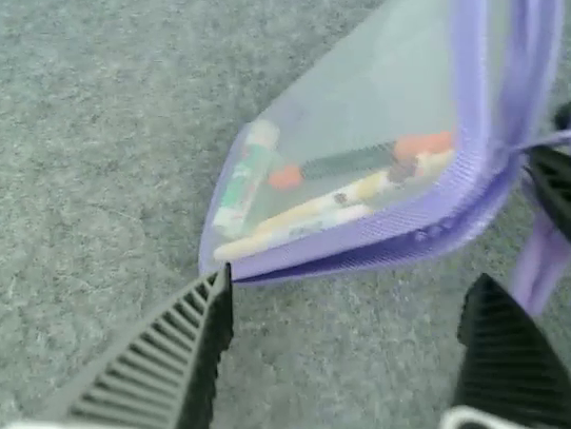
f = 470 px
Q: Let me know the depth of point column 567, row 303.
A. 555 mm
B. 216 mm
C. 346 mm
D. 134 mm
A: C
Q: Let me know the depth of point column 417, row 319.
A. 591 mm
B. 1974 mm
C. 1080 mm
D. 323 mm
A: D
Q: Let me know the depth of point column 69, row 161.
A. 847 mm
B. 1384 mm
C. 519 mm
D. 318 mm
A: D
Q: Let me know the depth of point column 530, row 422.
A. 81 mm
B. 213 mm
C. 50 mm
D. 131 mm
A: A
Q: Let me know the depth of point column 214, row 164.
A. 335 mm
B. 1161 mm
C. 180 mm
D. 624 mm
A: A
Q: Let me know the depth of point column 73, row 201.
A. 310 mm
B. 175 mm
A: A
